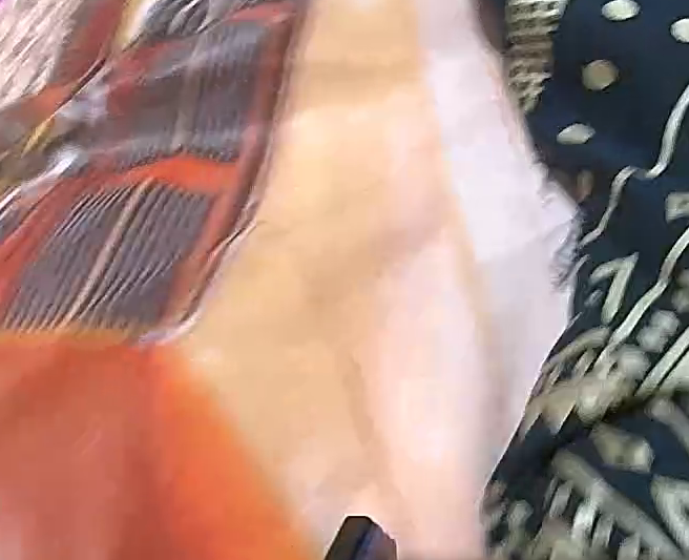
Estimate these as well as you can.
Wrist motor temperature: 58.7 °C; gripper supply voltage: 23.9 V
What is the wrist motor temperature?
The wrist motor temperature is 58.7 °C.
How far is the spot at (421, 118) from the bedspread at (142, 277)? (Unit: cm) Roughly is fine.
About 9 centimeters
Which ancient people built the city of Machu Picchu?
The Inca
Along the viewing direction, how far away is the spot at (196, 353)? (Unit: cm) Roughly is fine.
About 14 centimeters
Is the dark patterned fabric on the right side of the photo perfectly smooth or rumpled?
It looks rumpled, with uneven folds.
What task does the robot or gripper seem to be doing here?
Possibly handling cloth
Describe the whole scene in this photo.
This is a blurry close-up of several pieces of fabric lying next to each other. A plaid cloth in red and grey is at the upper left above an orange area, a pale peach and white material runs down the middle, and a dark cloth with light patterns is on the right. A small dark tip pokes in at the bottom edge.
